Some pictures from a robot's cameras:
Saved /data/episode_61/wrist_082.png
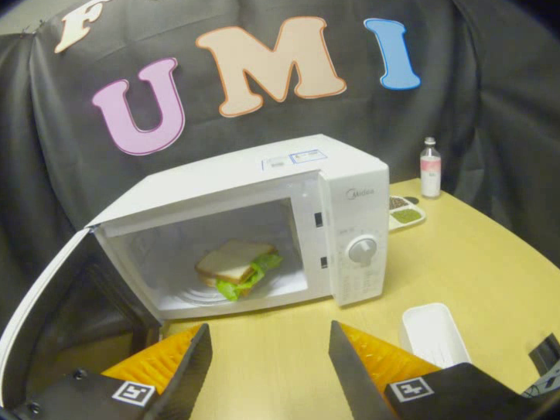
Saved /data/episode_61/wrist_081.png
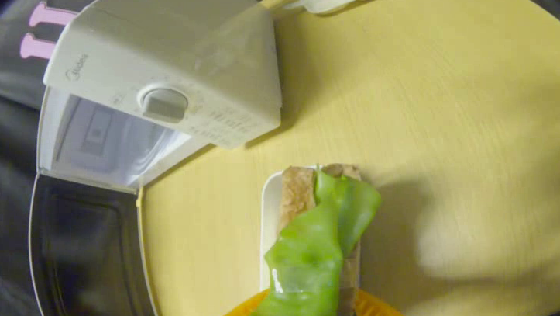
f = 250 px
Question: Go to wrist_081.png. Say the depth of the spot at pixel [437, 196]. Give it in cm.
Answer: approximately 15.1 cm

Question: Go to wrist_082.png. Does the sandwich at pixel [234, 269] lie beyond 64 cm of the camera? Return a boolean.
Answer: false

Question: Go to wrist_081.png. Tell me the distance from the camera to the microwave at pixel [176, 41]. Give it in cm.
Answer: approximately 15.9 cm

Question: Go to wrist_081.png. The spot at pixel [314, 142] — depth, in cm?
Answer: approximately 23.9 cm

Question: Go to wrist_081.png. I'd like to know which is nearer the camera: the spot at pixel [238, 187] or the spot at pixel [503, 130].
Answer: the spot at pixel [503, 130]

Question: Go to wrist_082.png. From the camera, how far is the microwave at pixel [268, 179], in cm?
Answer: approximately 29.6 cm

